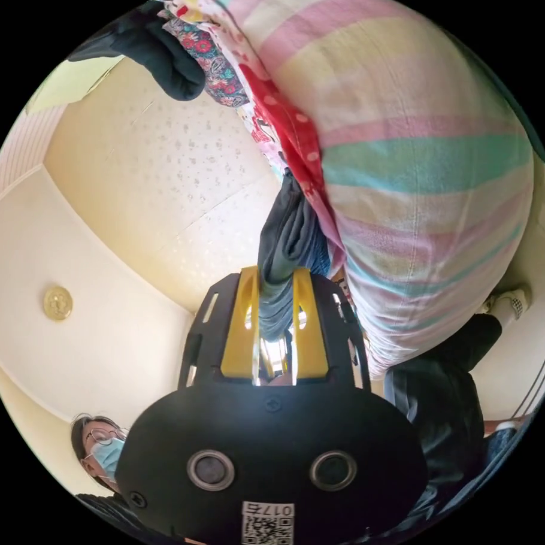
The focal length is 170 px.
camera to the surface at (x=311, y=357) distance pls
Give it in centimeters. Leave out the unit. 6.3
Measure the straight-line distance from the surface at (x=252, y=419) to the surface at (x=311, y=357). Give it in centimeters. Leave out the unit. 3.4
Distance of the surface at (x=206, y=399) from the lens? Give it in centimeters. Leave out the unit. 4.3
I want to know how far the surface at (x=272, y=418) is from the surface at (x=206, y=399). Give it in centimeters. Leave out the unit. 2.2
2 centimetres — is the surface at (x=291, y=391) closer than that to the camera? No.
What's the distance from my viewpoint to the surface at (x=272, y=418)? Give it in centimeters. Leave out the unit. 4.0
